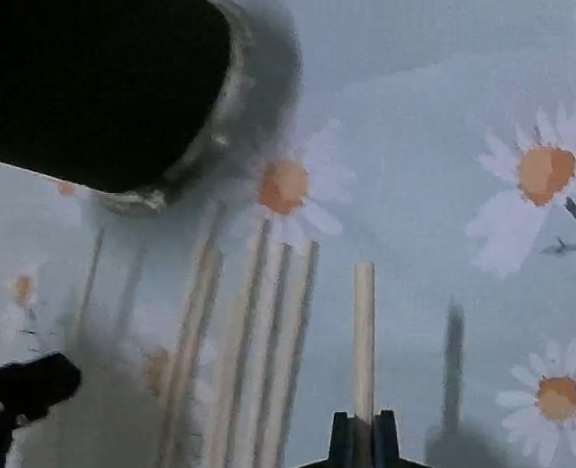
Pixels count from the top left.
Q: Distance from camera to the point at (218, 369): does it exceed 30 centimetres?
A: No.
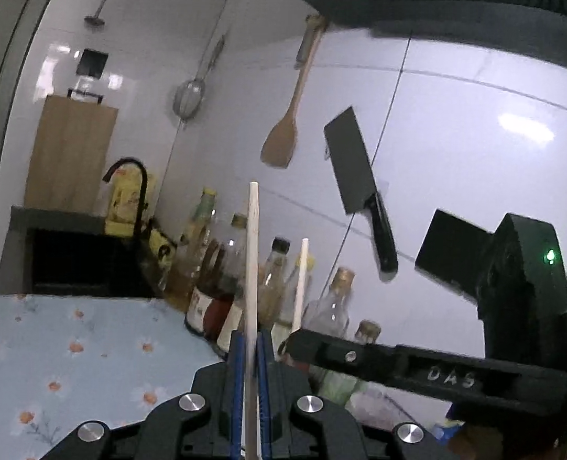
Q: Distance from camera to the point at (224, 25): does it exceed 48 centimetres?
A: Yes.
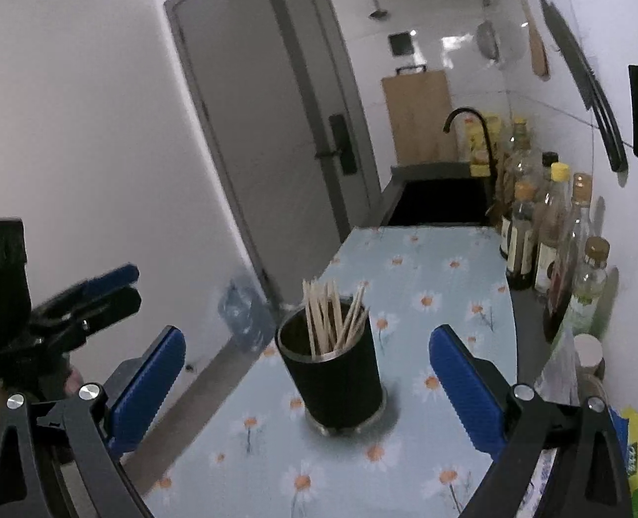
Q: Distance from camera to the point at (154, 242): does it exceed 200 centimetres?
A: No.
